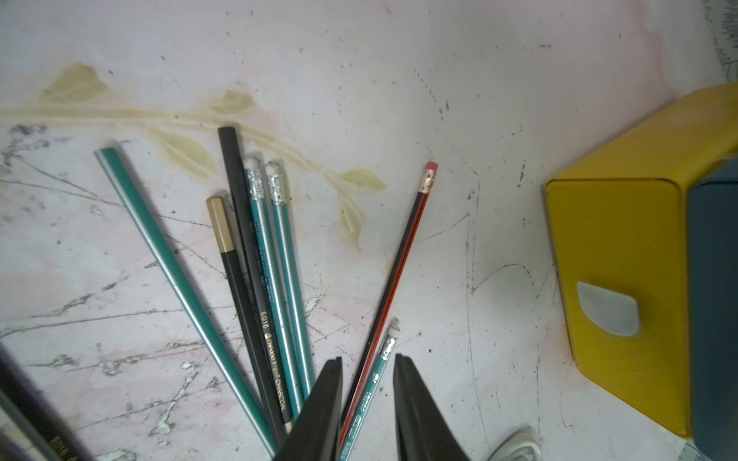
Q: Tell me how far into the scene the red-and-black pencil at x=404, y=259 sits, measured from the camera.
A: 0.164 metres
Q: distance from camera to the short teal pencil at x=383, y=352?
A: 0.169 metres
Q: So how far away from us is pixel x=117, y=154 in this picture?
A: 0.109 metres
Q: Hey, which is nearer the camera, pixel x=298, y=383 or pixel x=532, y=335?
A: pixel x=298, y=383
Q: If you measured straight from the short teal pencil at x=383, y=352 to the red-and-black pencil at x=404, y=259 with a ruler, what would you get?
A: 0.059 metres
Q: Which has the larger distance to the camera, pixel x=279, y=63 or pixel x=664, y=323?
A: pixel x=664, y=323
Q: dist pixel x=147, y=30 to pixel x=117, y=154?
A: 0.051 metres
